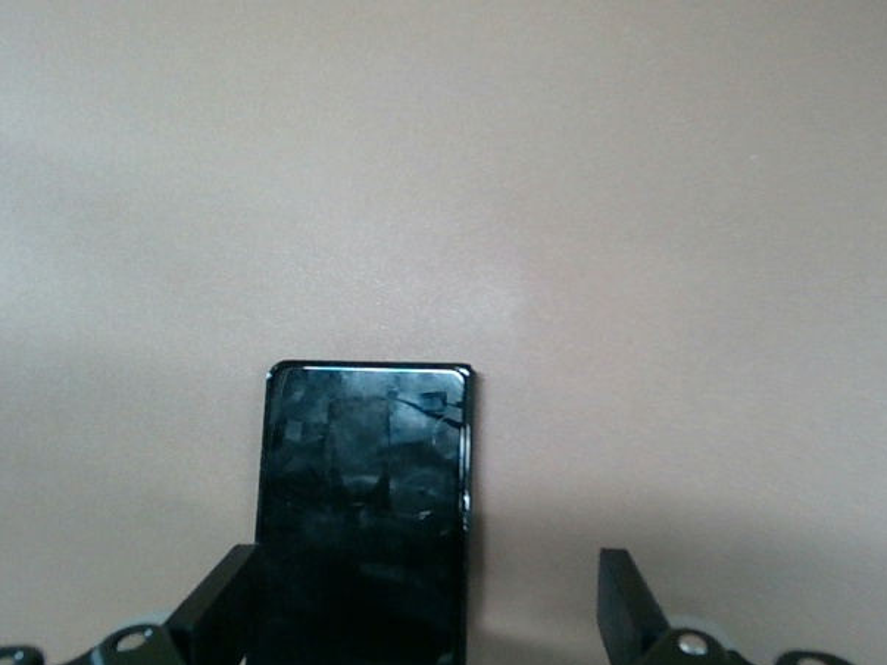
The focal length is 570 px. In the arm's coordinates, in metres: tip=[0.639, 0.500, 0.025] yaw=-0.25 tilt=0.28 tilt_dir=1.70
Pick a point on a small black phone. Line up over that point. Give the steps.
Small black phone: pixel (364, 489)
Spot straight below the gripper: (446, 549)
Error right in the image ≈ -0.028 m
Error up in the image ≈ 0.019 m
Image right, in the arm's axes = (cos(yaw), sin(yaw)) = (cos(-0.25), sin(-0.25)) = (0.969, -0.247)
Image up, in the arm's axes = (-sin(yaw), cos(yaw)) = (0.247, 0.969)
Move = error right * image right + error up * image up = -0.028 * (0.969, -0.247) + 0.019 * (0.247, 0.969) = (-0.022, 0.025) m
Goal = tip + move = (0.639, 0.500) + (-0.022, 0.025) = (0.617, 0.525) m
Length of the move = sqrt((-0.022)^2 + 0.025^2) = 0.033 m
Lined up to begin with (within 0.02 m)? 0.033 >= 0.02, so no
